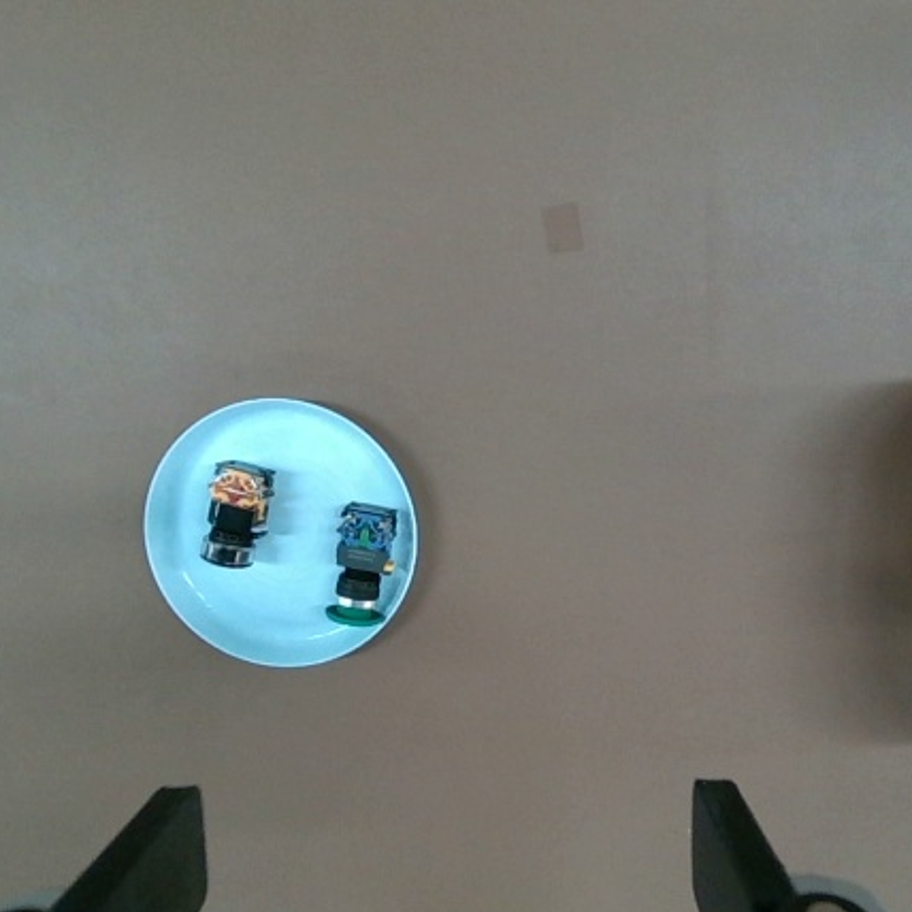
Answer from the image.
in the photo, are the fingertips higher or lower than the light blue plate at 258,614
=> Lower
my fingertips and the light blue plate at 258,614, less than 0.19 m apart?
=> Nope
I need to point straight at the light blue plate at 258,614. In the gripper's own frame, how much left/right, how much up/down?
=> Left 0.161 m, down 0.063 m
